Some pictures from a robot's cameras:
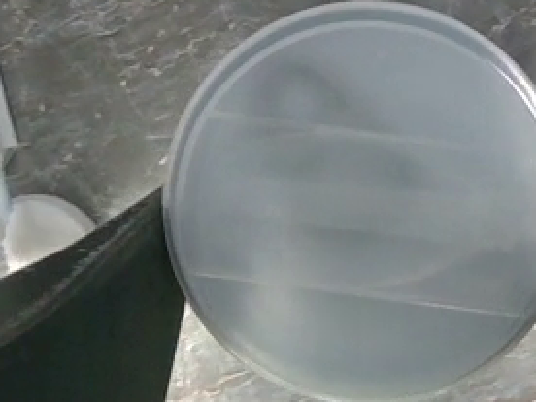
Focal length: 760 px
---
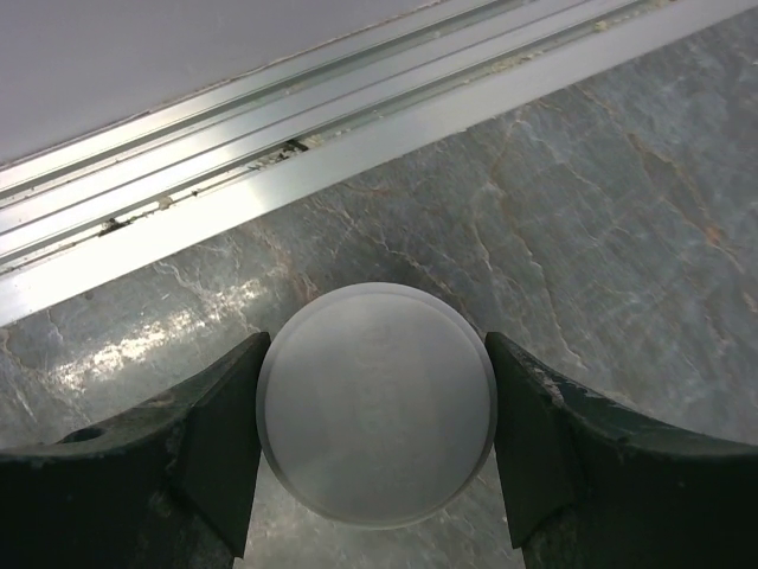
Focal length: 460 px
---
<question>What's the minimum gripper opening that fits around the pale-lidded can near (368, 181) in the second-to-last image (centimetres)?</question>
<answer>6.8</answer>
